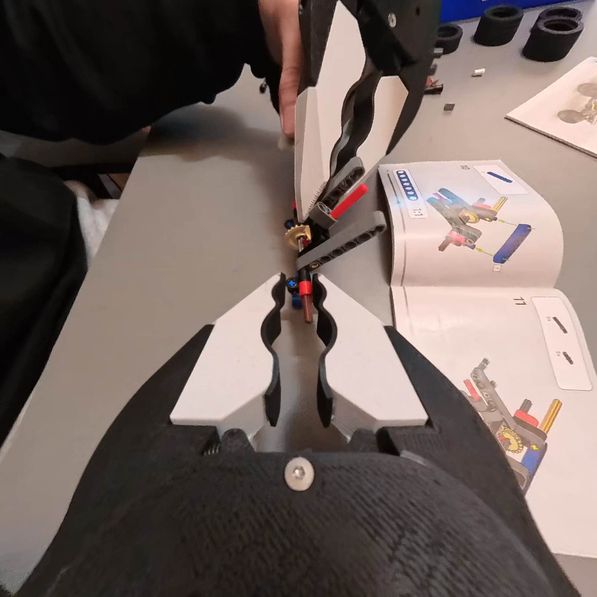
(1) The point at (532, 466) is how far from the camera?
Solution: around 12.7 centimeters
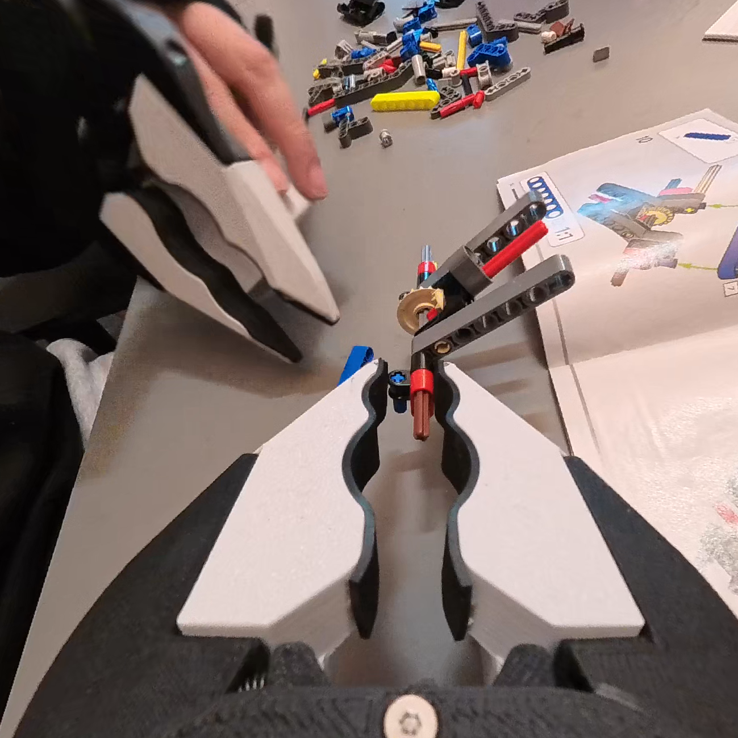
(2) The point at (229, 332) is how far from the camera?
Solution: around 27.6 centimeters
